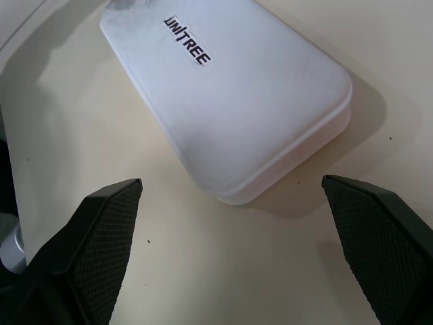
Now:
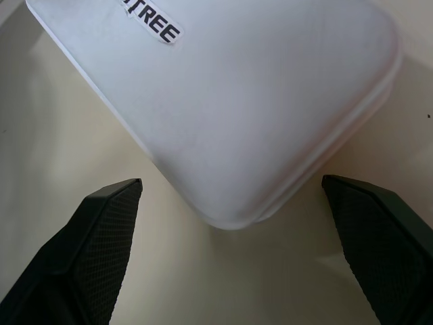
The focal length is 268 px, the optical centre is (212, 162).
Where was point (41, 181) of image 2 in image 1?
[66, 200]
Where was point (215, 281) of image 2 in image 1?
[233, 279]
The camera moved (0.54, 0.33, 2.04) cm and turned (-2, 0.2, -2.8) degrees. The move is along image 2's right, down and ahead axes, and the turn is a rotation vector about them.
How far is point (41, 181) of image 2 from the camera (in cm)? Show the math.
In image 1: (66, 200)
Lens distortion: small
With the camera's turn undone = (66, 200) rotated by (2, -0.2, 2.8) degrees = (64, 183)
Parallax in x = 64 − 41 = 23 px
Pixels from centre = 64 − 212 = -148 px
Depth = (focal length × move right − pixels from centre × move ahead) / parallax = (268 × 0.54 − (-148) × 2.04) / 23 = (144.72 − (-301.92)) / 23 = 446.64 / 23 = 19.4 cm
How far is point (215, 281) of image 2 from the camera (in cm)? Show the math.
In image 1: (233, 279)
Lens distortion: small
With the camera's turn undone = (233, 279) rotated by (2, -0.2, 2.8) degrees = (226, 269)
Parallax in y = 269 − 281 = -12 px
Pixels from centre = 269 − 162 = 107 px
Depth = (focal length × move down − pixels from centre × move ahead) / parallax = (268 × 0.33 − 107 × 2.04) / (-12) = (88.44 − 218.28) / (-12) = -129.84 / (-12) = 10.8 cm
